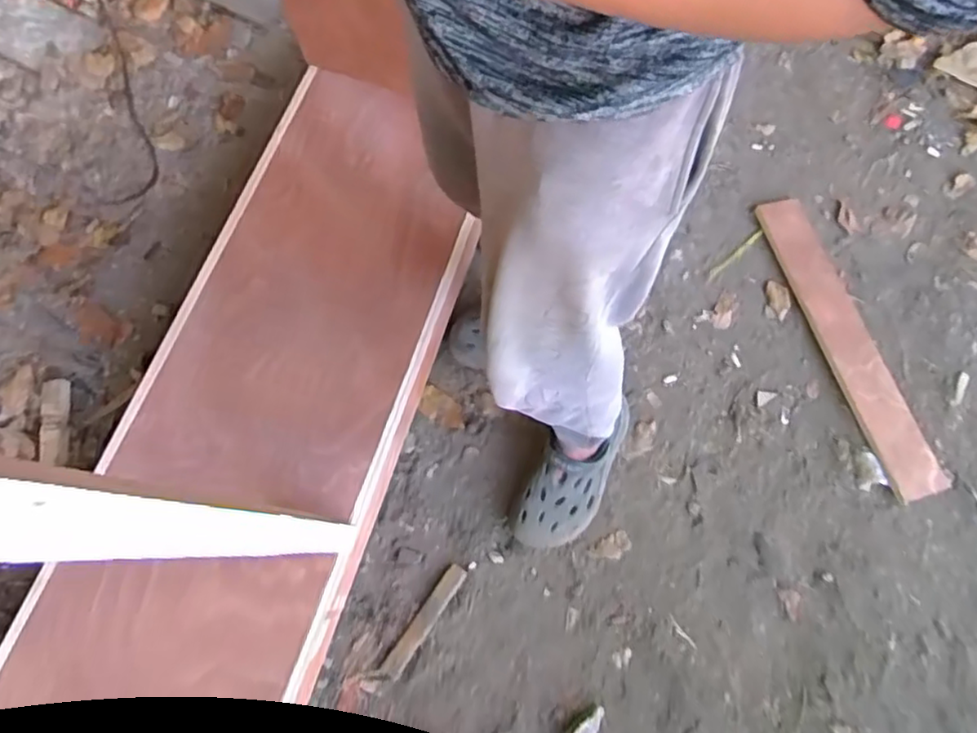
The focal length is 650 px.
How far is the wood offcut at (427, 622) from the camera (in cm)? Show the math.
Endpoints: (462, 567), (384, 679)
Physical size ≈ 20.9 cm
Apparent size = √((462 − 384)² + (679 − 567)²) = 136 px
Distance = focal length × physical size ÷ apparent size = 650 × 20.9 ÷ 136 = 99.9 cm
